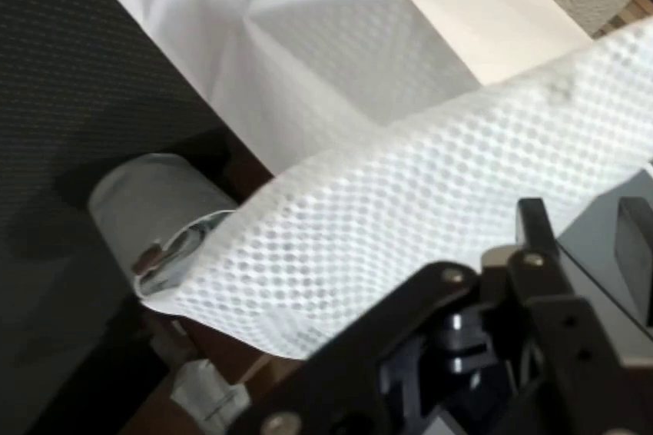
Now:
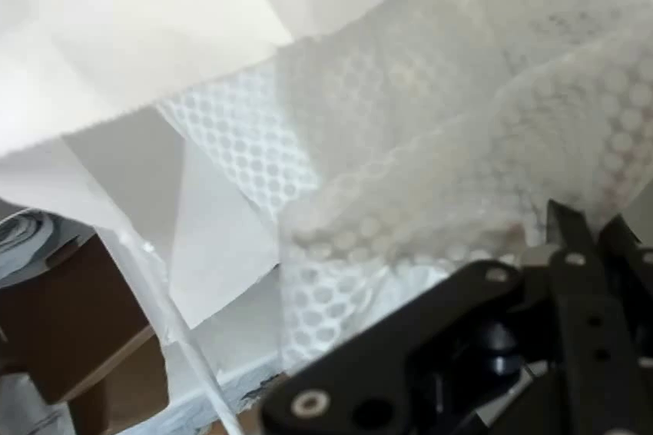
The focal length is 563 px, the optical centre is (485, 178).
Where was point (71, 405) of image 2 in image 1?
[246, 385]
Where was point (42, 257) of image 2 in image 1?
hidden
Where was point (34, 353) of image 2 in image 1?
[209, 343]
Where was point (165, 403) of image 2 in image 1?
hidden
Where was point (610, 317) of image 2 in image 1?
on the gripper
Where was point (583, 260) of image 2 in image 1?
on the gripper
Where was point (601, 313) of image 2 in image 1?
on the gripper
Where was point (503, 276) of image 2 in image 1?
on the gripper
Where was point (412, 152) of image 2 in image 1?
moved
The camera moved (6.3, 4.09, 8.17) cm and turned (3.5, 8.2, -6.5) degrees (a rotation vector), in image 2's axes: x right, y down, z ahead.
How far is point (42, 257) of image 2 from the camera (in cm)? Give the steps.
In image 1: hidden, so can't triangulate
Depth: about 161.6 cm
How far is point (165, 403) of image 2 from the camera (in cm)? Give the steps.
In image 1: hidden, so can't triangulate
Depth: about 199.8 cm
